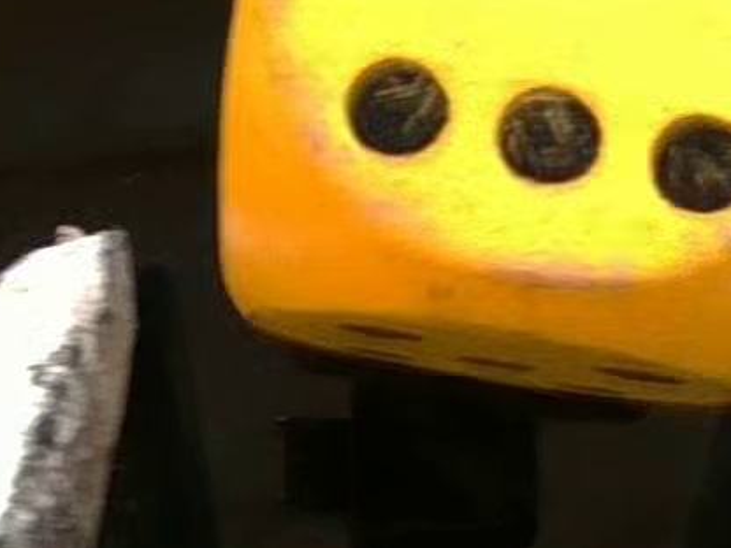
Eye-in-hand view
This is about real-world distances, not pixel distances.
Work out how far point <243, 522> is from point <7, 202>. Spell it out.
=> forty-eight millimetres
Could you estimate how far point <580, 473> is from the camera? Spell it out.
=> one hundred twenty-eight millimetres
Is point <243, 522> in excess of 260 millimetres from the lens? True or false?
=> false
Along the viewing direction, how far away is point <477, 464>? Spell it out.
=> one hundred twenty-nine millimetres
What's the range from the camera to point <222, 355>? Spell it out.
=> one hundred thirty-three millimetres
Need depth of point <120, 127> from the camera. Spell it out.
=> one hundred thirty-nine millimetres
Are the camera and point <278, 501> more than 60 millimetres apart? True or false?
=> true
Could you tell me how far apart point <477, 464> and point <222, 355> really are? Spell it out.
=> thirty-two millimetres
